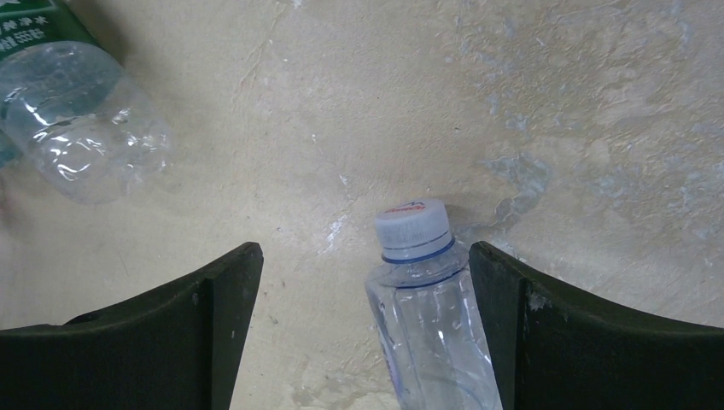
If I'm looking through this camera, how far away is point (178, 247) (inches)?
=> 9.8 inches
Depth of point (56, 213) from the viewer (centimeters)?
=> 27.8 centimeters
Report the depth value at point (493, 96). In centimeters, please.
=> 16.6 centimeters
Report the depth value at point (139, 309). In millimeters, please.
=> 81 millimeters
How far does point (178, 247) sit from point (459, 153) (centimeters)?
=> 19.4 centimeters
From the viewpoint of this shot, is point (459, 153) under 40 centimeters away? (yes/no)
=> yes
